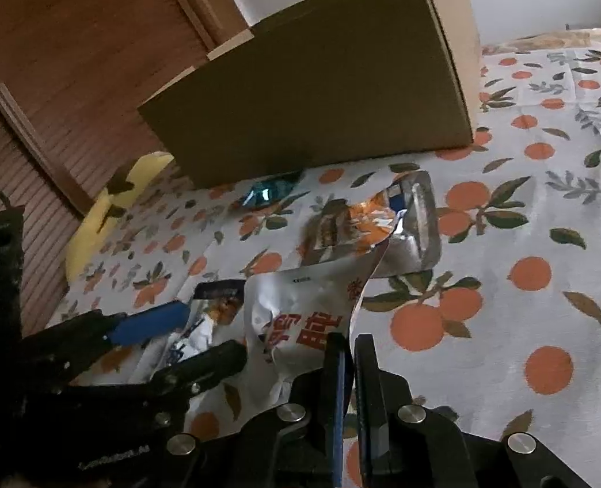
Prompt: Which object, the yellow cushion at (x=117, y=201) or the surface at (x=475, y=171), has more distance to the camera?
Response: yellow cushion at (x=117, y=201)

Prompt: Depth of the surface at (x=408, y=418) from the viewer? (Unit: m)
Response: 0.073

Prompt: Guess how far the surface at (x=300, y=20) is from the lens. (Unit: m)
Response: 0.197

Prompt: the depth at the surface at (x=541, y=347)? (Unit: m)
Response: 0.113

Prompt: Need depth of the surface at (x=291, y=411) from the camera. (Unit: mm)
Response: 79

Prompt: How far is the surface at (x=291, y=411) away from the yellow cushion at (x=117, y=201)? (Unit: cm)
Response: 76.9

